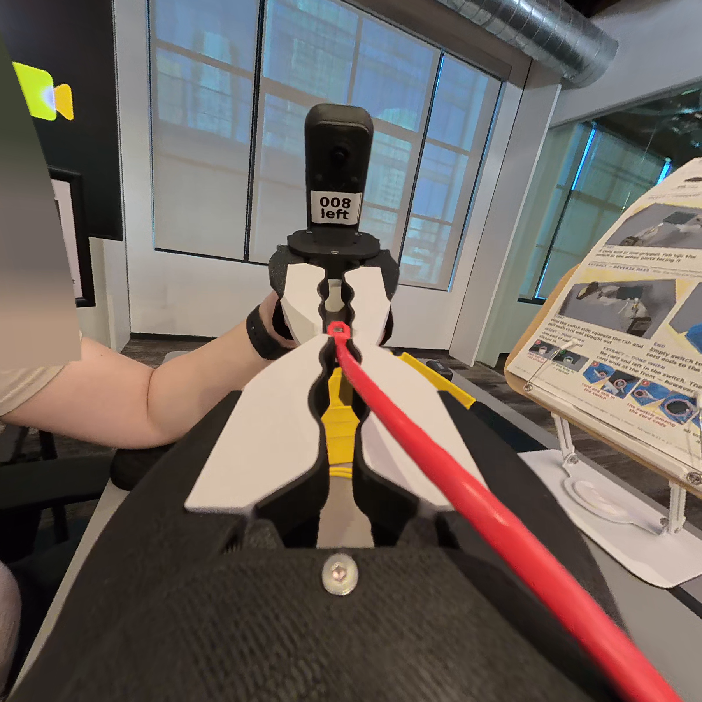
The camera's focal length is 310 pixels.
Question: Report the depth value at the spot at (x=55, y=82). No need to be exact.
Answer: Depth: 100 cm.

Question: Camera-to-spot at (x=519, y=636) range? No need to be exact.
Answer: Maybe 4 cm.

Question: What distance is the spot at (x=185, y=423) from the camera at? No need to be exact.
Answer: Somewhere near 37 cm.

Question: What depth does the camera see the spot at (x=211, y=262) at? No need to be exact.
Answer: That's 266 cm.

Question: From the camera, how far is the spot at (x=597, y=181)? No need to be exact.
Answer: 398 cm.

Question: Distance of the spot at (x=651, y=436) from the lens? No need to be exact.
Answer: The depth is 35 cm.

Question: Does the spot at (x=586, y=66) sit beyond the 200 cm mark from the camera?
Answer: yes

